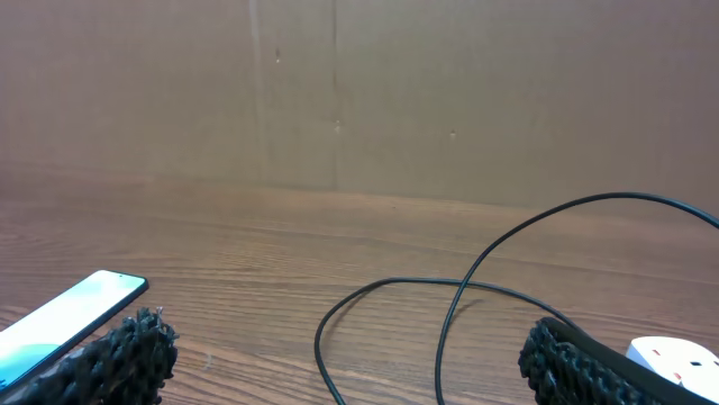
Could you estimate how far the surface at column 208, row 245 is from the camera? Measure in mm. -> I'd say 496 millimetres.
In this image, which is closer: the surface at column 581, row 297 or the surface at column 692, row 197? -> The surface at column 581, row 297.
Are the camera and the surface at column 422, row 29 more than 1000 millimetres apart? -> no
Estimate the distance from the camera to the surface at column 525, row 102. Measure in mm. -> I'd estimate 547 millimetres.
